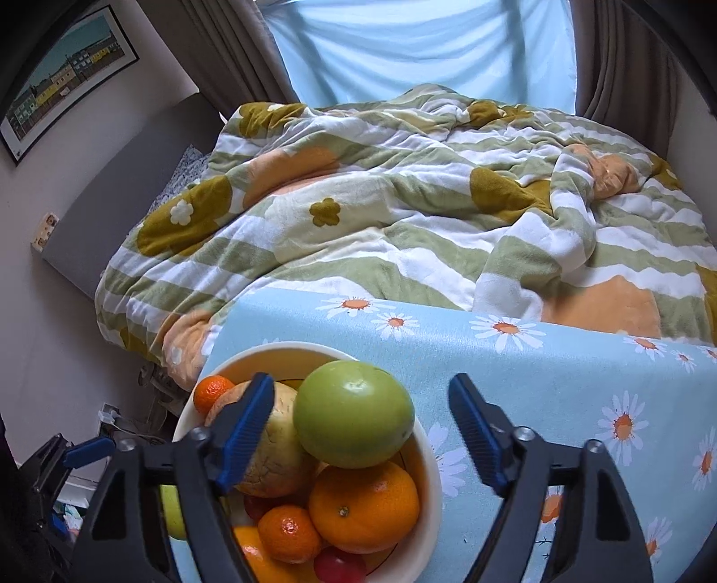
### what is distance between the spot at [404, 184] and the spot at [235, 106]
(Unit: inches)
About 43.9 in.

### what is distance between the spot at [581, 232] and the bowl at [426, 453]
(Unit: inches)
About 16.1 in.

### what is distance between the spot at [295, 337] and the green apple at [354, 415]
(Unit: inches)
About 5.3 in.

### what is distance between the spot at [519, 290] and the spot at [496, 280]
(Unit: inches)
About 1.3 in.

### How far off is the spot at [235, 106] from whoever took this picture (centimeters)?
About 97.6 cm.

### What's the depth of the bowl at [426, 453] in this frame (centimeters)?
About 12.3 cm.

